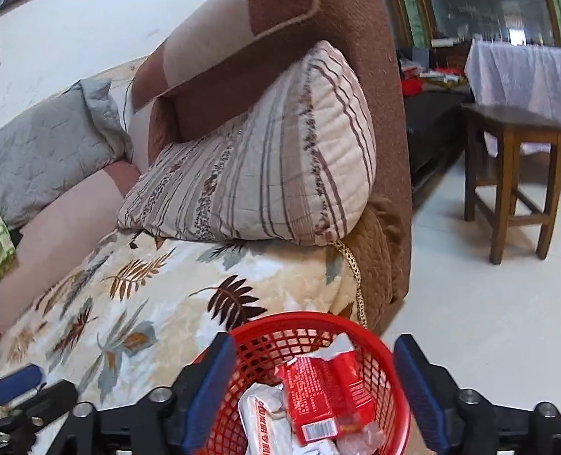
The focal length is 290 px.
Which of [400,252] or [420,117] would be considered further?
[420,117]

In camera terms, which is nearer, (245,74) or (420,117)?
(245,74)

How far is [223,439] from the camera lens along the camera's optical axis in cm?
23.8

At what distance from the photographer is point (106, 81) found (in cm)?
80.5

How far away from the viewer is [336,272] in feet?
1.238

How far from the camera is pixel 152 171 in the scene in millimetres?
810

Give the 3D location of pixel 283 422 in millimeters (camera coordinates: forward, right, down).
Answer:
(236, -2, 189)

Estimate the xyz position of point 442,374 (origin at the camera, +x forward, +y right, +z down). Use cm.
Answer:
(7.4, 5.2, 4.7)

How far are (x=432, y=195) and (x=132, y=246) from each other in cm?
127.6

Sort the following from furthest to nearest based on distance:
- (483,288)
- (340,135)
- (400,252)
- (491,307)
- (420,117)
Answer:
(420,117), (483,288), (491,307), (400,252), (340,135)

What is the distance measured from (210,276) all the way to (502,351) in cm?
70.2

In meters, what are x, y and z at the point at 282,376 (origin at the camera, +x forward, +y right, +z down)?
(0.249, -0.001, 0.140)

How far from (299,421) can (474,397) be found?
0.214 meters

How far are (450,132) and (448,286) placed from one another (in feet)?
3.160

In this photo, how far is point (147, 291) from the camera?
1.405 feet

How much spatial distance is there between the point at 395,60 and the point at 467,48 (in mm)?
2232

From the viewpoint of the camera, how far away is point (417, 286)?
0.811 meters

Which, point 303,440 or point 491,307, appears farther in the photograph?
point 491,307

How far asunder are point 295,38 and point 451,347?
2.545 feet

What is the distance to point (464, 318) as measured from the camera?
649 millimetres

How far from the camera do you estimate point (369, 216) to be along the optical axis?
442mm

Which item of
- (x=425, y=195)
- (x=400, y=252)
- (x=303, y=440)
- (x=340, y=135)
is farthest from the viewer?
(x=425, y=195)

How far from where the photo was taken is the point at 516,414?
4.8 centimetres
